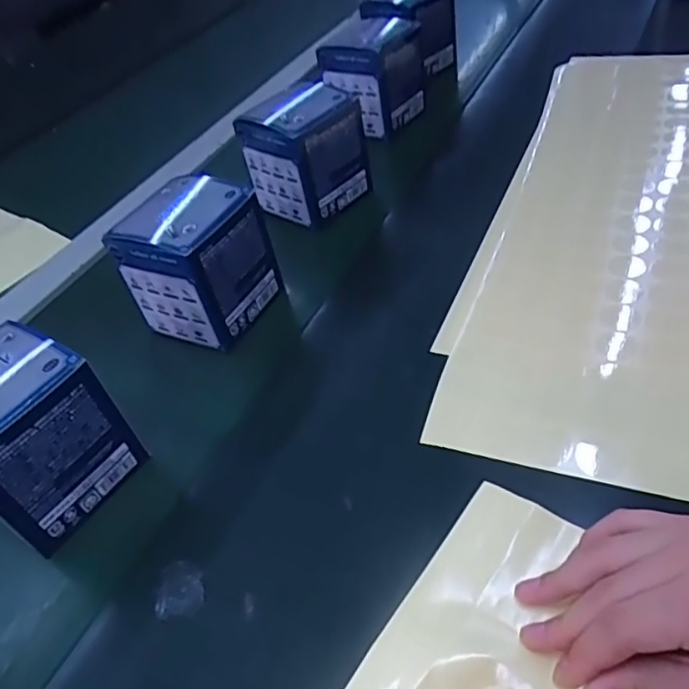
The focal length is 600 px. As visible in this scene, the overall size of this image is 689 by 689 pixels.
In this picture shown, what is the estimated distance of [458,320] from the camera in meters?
0.874

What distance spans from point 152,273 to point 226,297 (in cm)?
5.3

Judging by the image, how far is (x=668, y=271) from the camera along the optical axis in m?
0.766

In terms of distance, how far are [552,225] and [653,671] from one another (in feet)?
2.592

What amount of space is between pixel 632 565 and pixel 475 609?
7.1 cm

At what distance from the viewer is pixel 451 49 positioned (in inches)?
29.15

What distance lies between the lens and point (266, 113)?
0.509m

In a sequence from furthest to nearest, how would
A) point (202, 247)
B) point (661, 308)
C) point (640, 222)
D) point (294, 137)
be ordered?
point (640, 222) → point (661, 308) → point (294, 137) → point (202, 247)

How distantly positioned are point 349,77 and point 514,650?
0.542 m

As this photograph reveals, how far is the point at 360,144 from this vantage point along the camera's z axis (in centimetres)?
53.7

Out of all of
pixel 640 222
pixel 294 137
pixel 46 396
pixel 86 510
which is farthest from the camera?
pixel 640 222

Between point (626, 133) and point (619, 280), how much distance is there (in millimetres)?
224

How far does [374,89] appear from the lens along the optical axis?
0.607m

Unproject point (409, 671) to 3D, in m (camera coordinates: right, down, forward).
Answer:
(0.029, 0.143, 0.262)

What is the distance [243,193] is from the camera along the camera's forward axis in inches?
16.59

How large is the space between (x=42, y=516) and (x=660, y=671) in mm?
308

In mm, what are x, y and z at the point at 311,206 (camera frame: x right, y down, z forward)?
(-29, -122, 529)

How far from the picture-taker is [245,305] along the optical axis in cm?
44.8

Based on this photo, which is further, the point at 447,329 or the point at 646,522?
the point at 447,329

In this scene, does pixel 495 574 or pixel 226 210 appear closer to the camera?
pixel 495 574

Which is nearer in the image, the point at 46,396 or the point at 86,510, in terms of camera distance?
the point at 46,396

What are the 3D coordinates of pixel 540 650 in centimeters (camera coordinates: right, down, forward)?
(8.5, 13.2, 26.0)

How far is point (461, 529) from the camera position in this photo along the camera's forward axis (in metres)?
0.305
